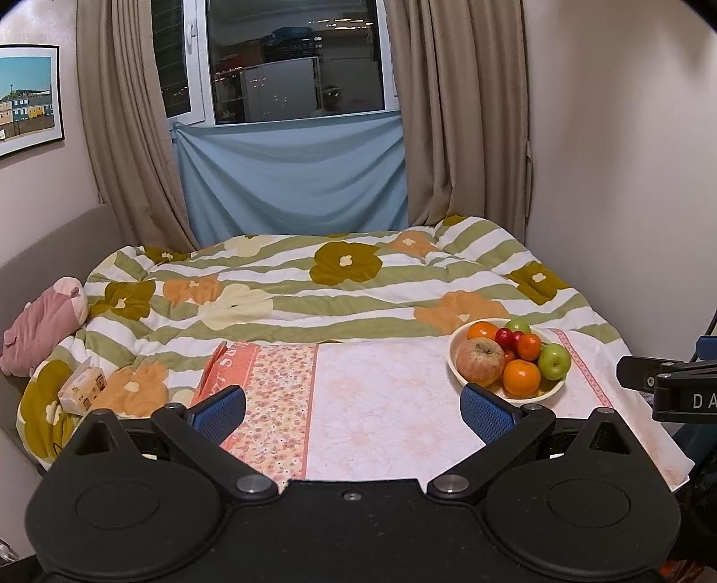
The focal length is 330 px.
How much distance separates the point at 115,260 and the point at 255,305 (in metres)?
0.721

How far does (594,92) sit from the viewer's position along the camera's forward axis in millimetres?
779

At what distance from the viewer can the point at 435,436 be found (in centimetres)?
40.8

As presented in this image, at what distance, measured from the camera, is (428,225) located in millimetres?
1504

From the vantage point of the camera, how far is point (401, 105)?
1266 millimetres

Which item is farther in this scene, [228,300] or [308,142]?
[308,142]

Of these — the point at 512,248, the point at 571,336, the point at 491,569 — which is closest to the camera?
the point at 491,569

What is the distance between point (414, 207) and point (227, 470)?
1.580 m

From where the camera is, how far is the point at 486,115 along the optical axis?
4.128ft

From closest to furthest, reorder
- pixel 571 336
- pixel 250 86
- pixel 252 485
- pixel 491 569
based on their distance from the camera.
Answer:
pixel 491 569 → pixel 252 485 → pixel 571 336 → pixel 250 86

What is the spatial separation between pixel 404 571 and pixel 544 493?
0.033m

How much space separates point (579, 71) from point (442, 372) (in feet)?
4.238

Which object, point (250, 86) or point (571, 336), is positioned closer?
point (571, 336)

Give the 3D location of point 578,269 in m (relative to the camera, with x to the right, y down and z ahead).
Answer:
(0.949, -0.178, 1.171)

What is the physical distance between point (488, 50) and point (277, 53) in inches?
39.59

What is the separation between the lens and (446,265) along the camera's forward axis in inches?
43.83

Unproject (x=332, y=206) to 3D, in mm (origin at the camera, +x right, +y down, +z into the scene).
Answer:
(-106, -537, 1650)

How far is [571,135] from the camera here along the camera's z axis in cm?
100.8

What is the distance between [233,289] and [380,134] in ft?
3.368

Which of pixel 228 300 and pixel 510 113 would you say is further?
pixel 510 113

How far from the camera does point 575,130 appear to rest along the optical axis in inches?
38.22

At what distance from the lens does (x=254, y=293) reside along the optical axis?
3.558 ft

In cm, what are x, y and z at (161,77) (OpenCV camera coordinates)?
(-98.2, -120.6, 119.0)
